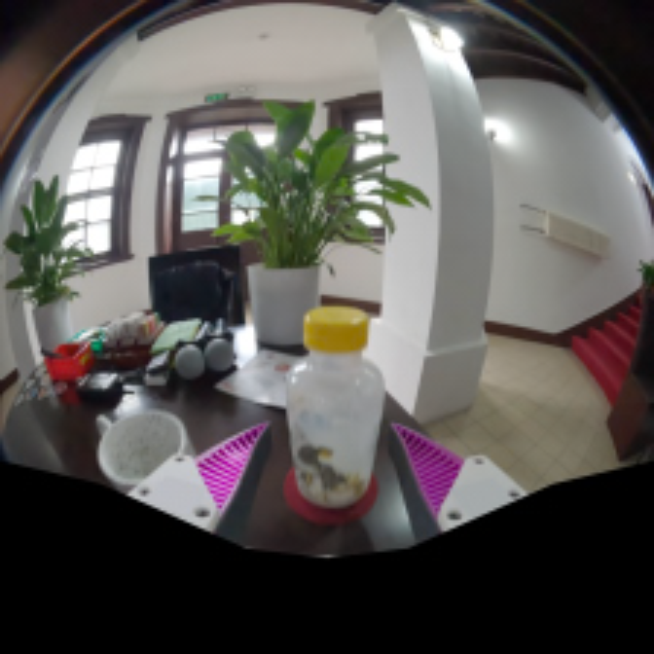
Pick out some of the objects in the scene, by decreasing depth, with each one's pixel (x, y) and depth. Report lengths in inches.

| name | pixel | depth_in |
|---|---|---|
| potted green plant | [299, 194] | 18.5 |
| white paper sheet | [261, 381] | 15.2 |
| red round coaster | [296, 500] | 7.4 |
| clear bottle yellow lid | [325, 328] | 5.4 |

